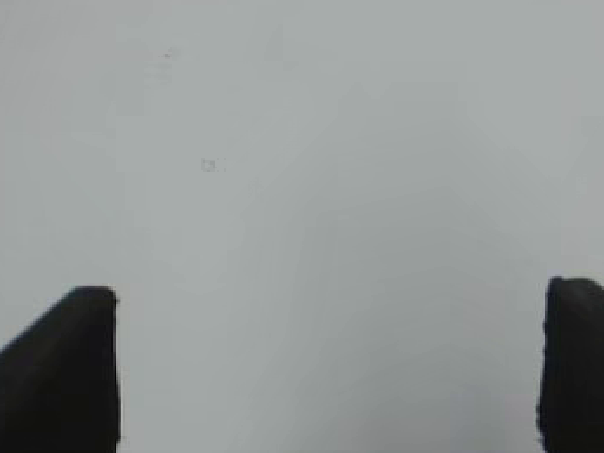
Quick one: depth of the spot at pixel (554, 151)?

18 inches

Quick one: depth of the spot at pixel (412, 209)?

17 inches

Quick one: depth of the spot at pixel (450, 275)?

16 inches

